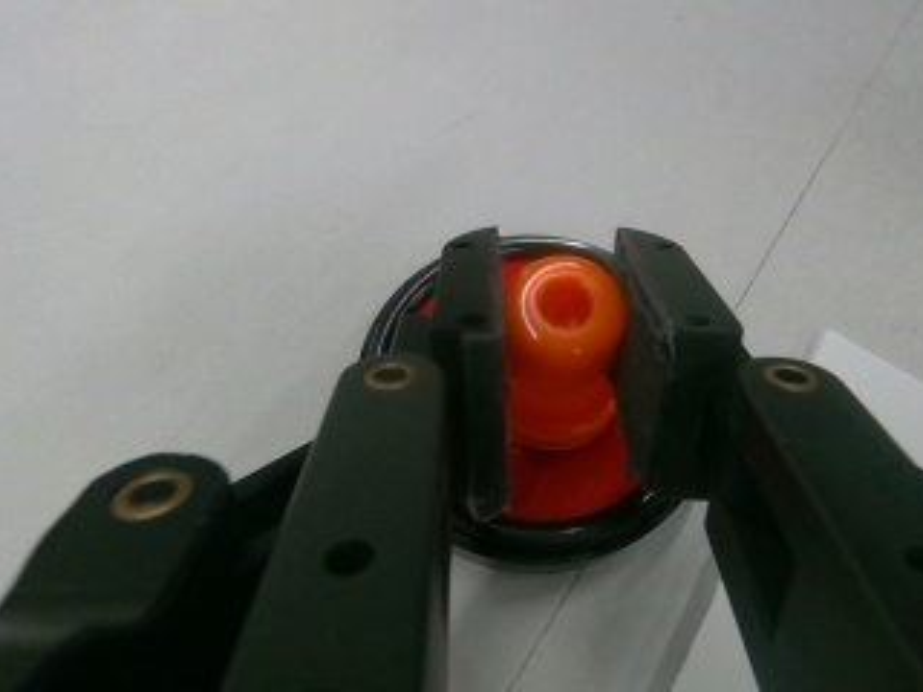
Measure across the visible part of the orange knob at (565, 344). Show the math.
Physical size ≈ 3.1 cm
Endpoints: (565, 258), (565, 448)
Apparent size = 448 - 258 = 190 px
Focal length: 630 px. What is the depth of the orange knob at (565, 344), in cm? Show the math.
Distance from the camera = focal length × physical size / apparent size = 630 × 3.1 / 190 = 10.3 cm
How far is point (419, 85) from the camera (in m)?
0.18
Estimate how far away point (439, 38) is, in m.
0.19
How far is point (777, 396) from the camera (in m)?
0.07
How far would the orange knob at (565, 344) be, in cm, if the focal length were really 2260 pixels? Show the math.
Distance from the camera = focal length × physical size / apparent size = 2260 × 3.1 / 190 = 36.9 cm
